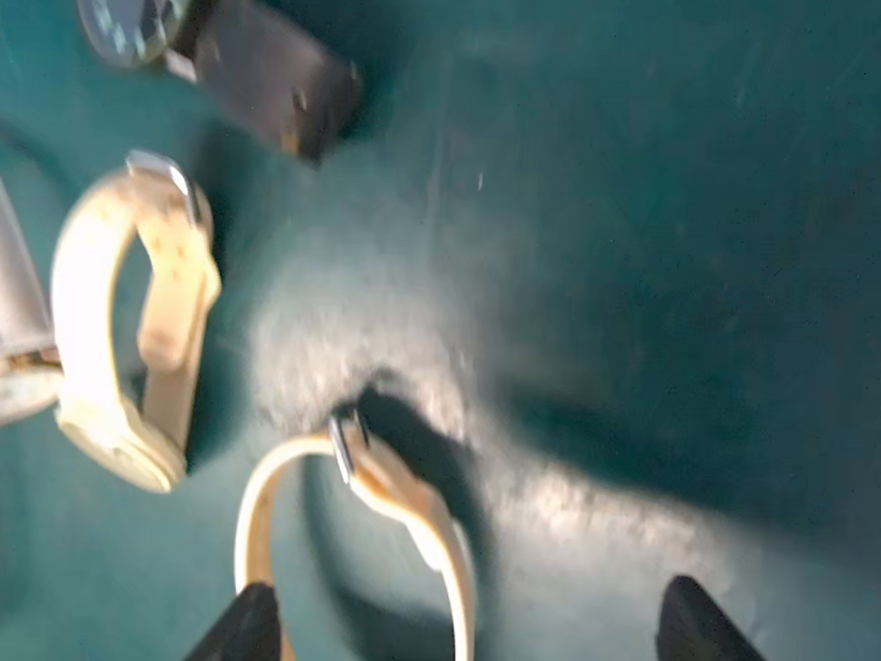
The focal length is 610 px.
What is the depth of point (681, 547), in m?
0.14
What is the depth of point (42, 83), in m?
0.17
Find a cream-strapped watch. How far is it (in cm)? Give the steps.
Position in the image: (141, 201)
Edge pixels: (101, 462), (160, 157)
Size in pixels = sqrt((160 - 101)^2 + (462 - 157)^2) = 311 px
True size ≈ 7.0 cm
Distance from the camera = focal length * true size / size in pixels = 610 * 7.0 / 311 = 13.7 cm
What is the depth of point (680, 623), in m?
0.09
